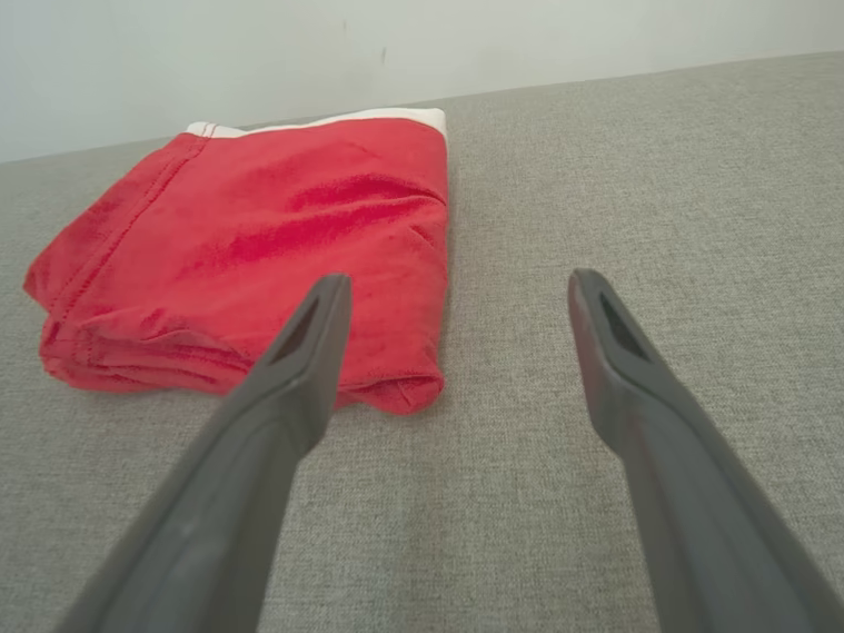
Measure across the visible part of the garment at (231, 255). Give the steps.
Physical size ≈ 16.7 cm
Opposite edges: (45, 249), (446, 262)
Size in pixels = √((446 - 45)² + (262 - 249)²) = 401 px
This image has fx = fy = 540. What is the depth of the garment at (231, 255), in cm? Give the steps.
Depth = focal length · physical size / size in pixels = 540 · 16.7 / 401 = 22.5 cm
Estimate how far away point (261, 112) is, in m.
0.62
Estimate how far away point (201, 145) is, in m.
0.28
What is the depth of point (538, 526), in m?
0.16
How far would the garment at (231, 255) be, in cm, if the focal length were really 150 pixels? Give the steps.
Depth = focal length · physical size / size in pixels = 150 · 16.7 / 401 = 6.2 cm
